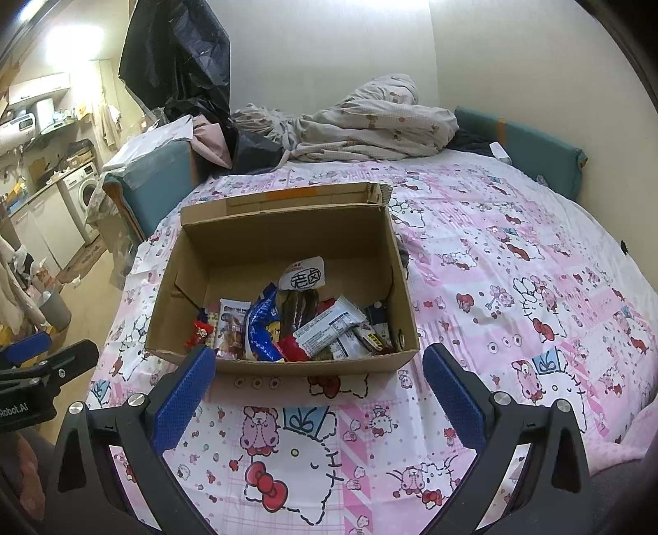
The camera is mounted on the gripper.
Question: From the viewpoint of this shot, is pixel [331, 407] under 5.9 inches away? (yes/no)
Answer: No.

Question: Could you estimate how far pixel [240, 193] is from the camera in inches? Say it as you would aloud.
Answer: Thirty inches.

Question: What's the straight distance from pixel [144, 156] over to pixel [253, 240] in inches? Say it as you would aloud.
Answer: Twenty-one inches.

Question: Let me know the depth of pixel [311, 75]. Give it in inches. Say it as you would aloud.
Answer: Fifty inches.

Question: Could you tell me how far apart pixel [279, 436] and pixel [259, 121] really are in inches? Say it as you would aloud.
Answer: Forty-seven inches.

Question: Which has the larger depth value, pixel [259, 121] or pixel [144, 156]?
Answer: Pixel [259, 121].

